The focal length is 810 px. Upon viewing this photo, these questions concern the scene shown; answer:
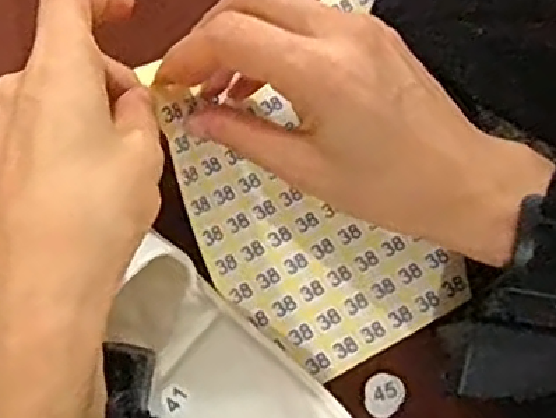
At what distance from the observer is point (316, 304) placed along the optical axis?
0.36m

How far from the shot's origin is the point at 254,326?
1.133 ft

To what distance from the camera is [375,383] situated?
0.35 m

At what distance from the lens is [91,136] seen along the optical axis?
264 millimetres

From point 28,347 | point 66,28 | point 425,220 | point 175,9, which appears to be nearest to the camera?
point 28,347

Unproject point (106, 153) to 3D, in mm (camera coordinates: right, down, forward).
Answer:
(-57, -18, 265)

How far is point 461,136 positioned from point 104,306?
0.16 meters

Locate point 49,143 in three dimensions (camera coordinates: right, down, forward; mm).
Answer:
(-75, -21, 260)

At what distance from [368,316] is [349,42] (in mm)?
122

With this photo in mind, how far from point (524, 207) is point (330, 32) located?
9.7 cm

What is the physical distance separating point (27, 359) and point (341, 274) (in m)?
0.16

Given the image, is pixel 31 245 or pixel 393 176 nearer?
pixel 31 245

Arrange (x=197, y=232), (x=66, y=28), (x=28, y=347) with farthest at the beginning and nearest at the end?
(x=197, y=232) → (x=66, y=28) → (x=28, y=347)

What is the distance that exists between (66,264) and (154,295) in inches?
3.96

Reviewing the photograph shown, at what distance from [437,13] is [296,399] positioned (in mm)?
192

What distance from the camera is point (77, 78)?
27.4 centimetres

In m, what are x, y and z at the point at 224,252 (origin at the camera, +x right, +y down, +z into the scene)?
(-0.024, 0.019, 0.356)

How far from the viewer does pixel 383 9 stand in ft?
1.31

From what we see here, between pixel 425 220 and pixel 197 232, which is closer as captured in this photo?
pixel 425 220

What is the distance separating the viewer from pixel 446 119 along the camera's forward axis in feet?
1.06

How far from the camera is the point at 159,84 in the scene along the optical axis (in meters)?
0.34

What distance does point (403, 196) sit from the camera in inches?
12.44
